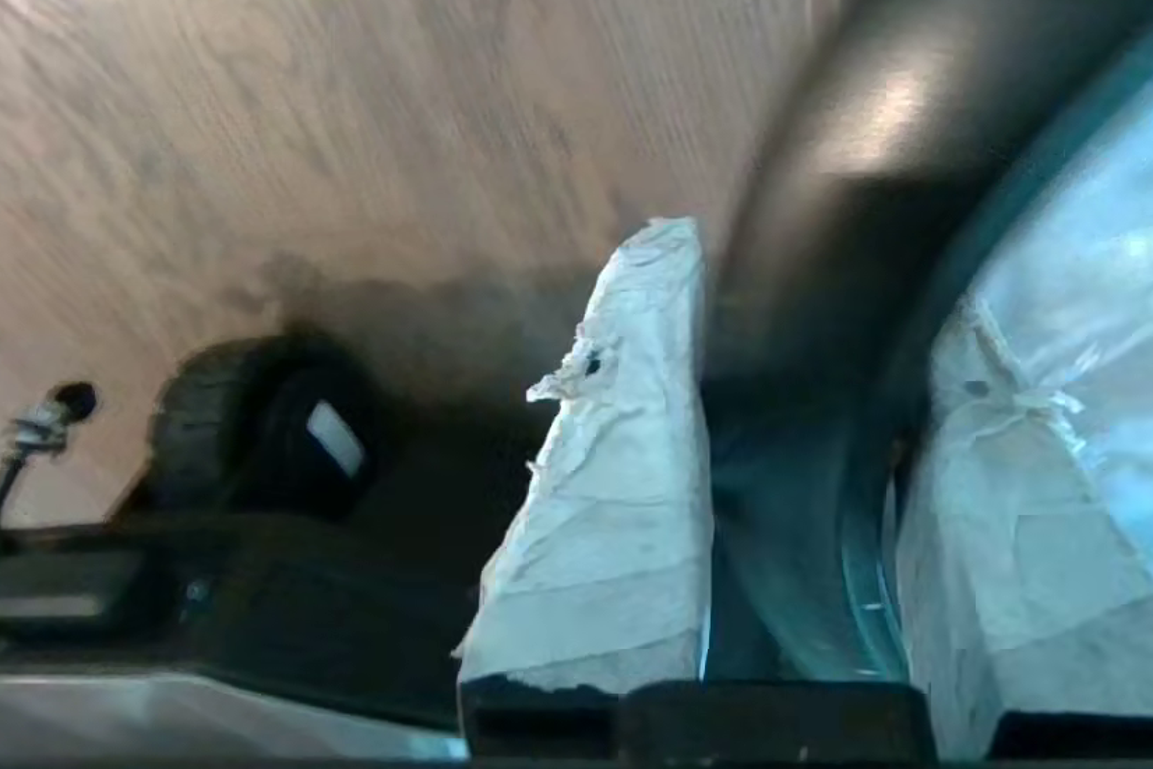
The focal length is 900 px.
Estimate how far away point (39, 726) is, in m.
0.422
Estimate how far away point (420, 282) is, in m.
0.550
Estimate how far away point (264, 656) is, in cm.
37.2
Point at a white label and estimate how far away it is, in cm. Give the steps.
Pixel: (332, 433)
Opposite edges: (313, 411), (361, 465)
Size in the image = sqrt((361 - 313)^2 + (465 - 411)^2) = 72 px
True size: about 4.6 cm
Distance = focal length * true size / size in the image = 900 * 4.6 / 72 = 57.5 cm
